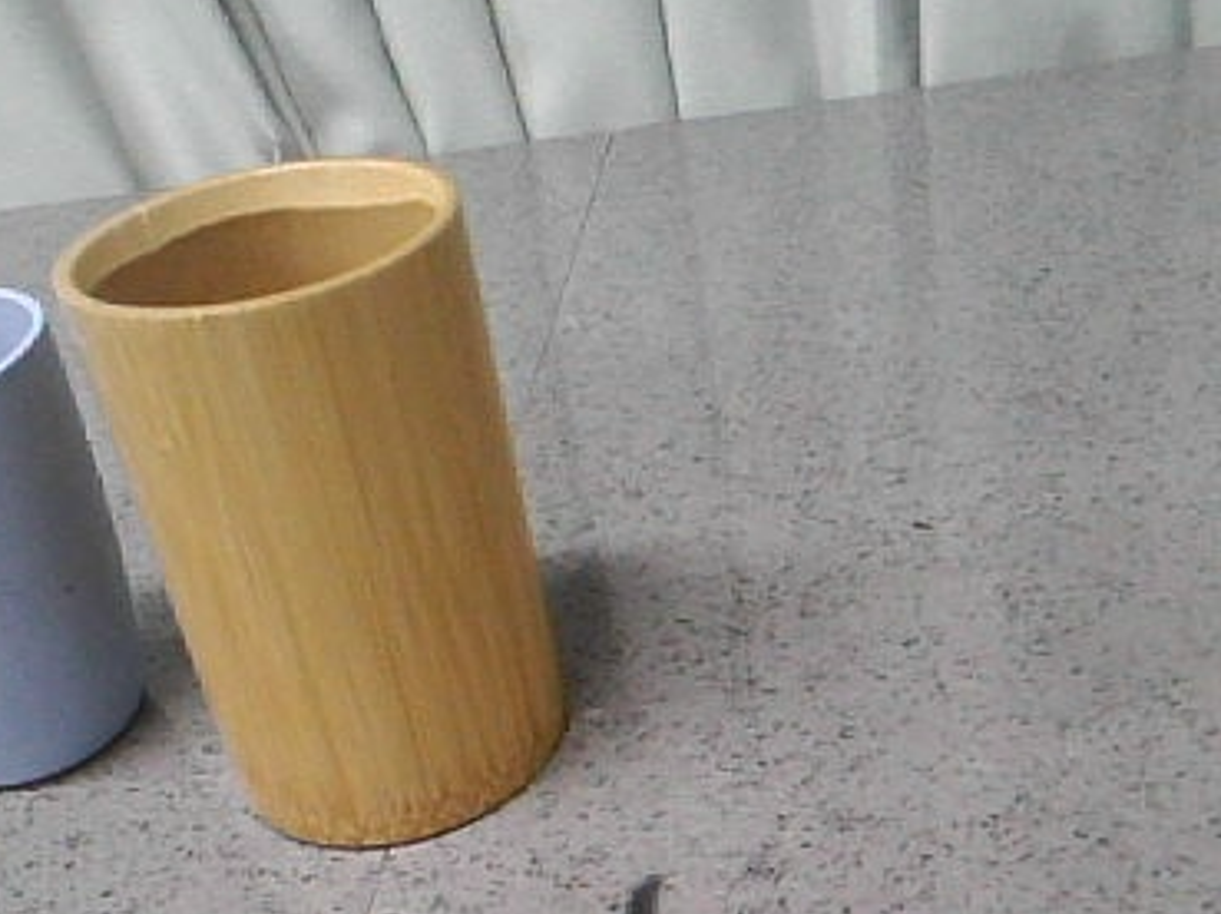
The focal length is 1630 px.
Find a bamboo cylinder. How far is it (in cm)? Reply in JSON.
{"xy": [282, 322], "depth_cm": 29.6}
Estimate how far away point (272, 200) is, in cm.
35.9
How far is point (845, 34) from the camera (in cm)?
72.5
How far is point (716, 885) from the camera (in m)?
0.339
